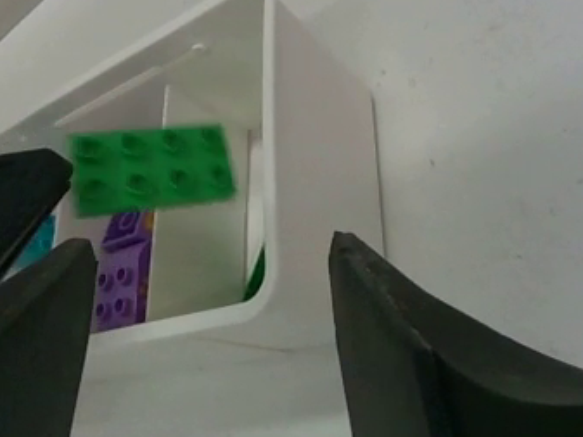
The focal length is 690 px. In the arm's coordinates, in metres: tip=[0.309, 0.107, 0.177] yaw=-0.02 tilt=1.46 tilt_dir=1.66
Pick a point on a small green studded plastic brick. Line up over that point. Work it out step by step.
Small green studded plastic brick: at (156, 166)
Where the gripper would land: (523, 372)
Error right in the picture ~ -0.076 m
Error up in the picture ~ 0.071 m
Picture right, in the arm's axes = (cos(yaw), sin(yaw)) = (cos(-0.02), sin(-0.02)) = (1.000, -0.020)
Picture up, in the arm's axes = (-sin(yaw), cos(yaw)) = (0.020, 1.000)
Move = error right * picture right + error up * picture up = -0.076 * (1.000, -0.020) + 0.071 * (0.020, 1.000) = (-0.075, 0.073) m
Goal = tip + move = (0.309, 0.107) + (-0.075, 0.073) = (0.234, 0.180) m
Distance to move = sqrt((-0.075)**2 + 0.073**2) = 0.105 m
Lined up before moving (within 0.02 m)? 0.105 >= 0.02, so no
